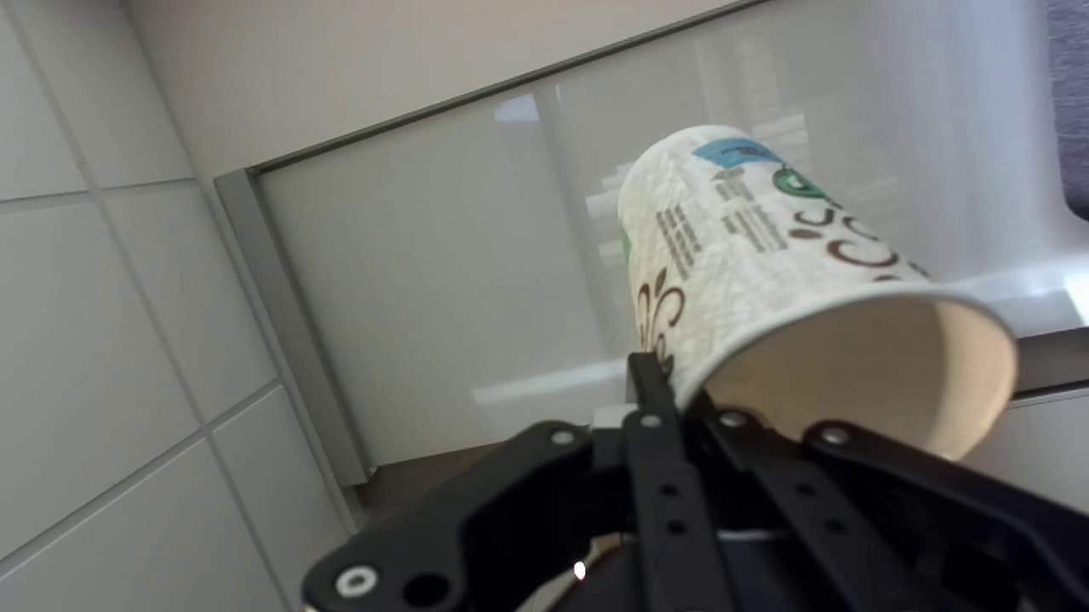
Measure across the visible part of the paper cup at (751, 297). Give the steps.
Actual size ≈ 12.4 cm
Endpoints: (619, 201), (965, 453)
Size in pixels = sqrt((965 - 619)^2 + (453 - 201)^2) = 428 px
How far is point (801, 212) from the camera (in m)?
0.155
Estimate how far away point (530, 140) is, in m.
1.372
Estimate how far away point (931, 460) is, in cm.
11.1
